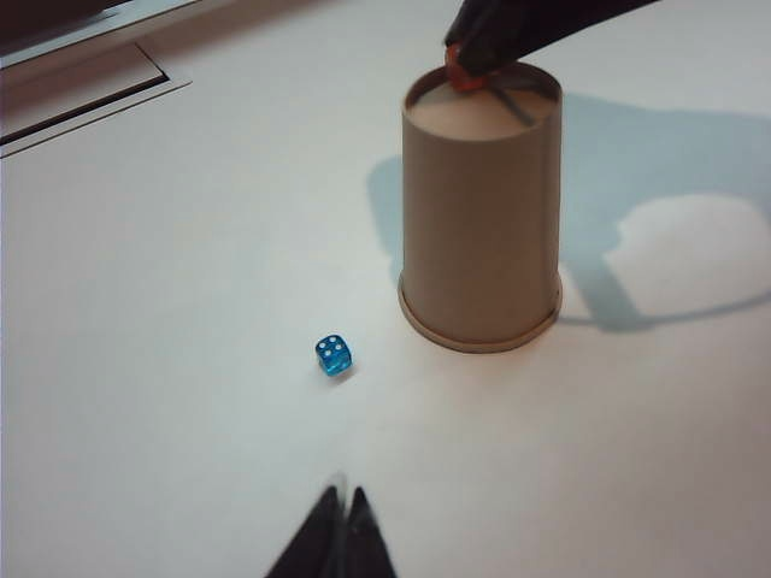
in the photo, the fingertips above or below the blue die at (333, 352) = below
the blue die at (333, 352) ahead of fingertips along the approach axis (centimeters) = 11
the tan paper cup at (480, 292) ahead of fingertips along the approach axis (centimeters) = 12
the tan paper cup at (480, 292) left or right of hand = right
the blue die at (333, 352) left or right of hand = left
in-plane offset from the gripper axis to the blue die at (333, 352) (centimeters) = left by 2; down by 5
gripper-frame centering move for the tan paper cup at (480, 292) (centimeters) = right by 4; down by 2
